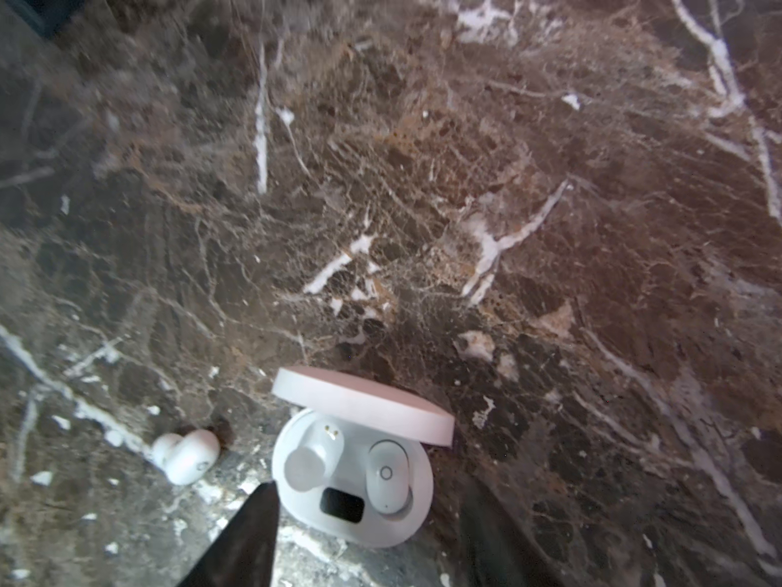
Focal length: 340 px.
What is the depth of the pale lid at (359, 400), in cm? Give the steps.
Real span ≈ 5.5 cm
Endpoints: (276, 375), (453, 429)
Span in the image = √((453 − 276)² + (429 − 375)²) = 185 px
Distance = focal length × real span ÷ span in the image = 340 × 5.5 ÷ 185 = 10.1 cm
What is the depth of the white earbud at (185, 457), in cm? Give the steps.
Real span ≈ 2.7 cm
Endpoints: (154, 462), (219, 452)
Span in the image = √((219 − 154)² + (462 − 452)²) = 66 px
Distance = focal length × real span ÷ span in the image = 340 × 2.7 ÷ 66 = 13.9 cm
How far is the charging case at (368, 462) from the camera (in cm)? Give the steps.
Real span ≈ 5.9 cm
Endpoints: (279, 433), (433, 484)
Span in the image = √((433 − 279)² + (484 − 433)²) = 162 px
Distance = focal length × real span ÷ span in the image = 340 × 5.9 ÷ 162 = 12.4 cm
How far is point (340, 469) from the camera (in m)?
0.122
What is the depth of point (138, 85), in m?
0.190
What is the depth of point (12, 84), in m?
0.199
